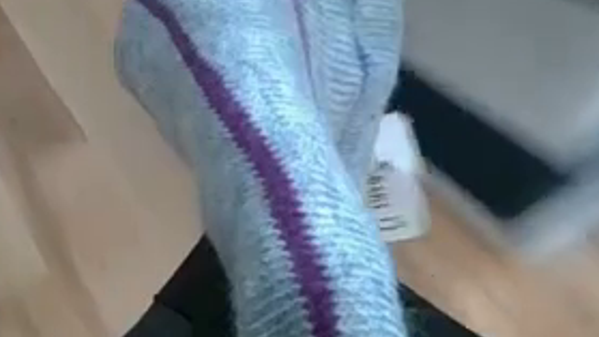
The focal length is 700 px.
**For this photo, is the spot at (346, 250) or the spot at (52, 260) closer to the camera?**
the spot at (346, 250)

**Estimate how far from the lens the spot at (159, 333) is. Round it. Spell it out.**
seven centimetres

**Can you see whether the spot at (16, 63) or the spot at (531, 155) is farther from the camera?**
the spot at (16, 63)

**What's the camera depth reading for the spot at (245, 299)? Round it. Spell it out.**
seven centimetres

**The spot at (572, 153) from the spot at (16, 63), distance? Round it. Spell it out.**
twenty-six centimetres

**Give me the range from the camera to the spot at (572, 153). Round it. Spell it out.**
twenty centimetres

